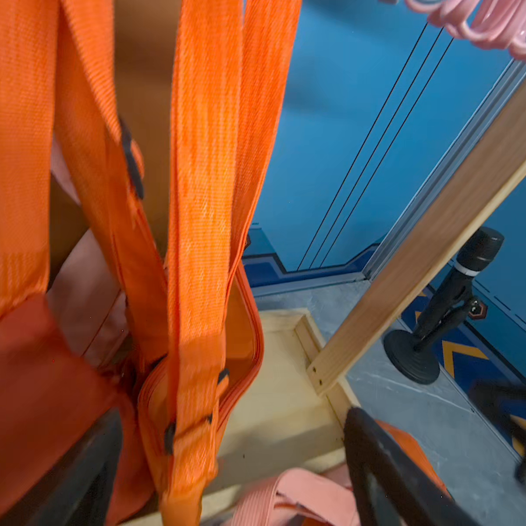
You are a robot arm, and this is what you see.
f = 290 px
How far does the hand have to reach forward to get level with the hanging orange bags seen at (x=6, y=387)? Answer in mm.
Approx. 39 mm
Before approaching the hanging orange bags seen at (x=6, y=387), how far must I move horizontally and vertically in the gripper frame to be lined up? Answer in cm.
11.1 cm left / 2.9 cm down
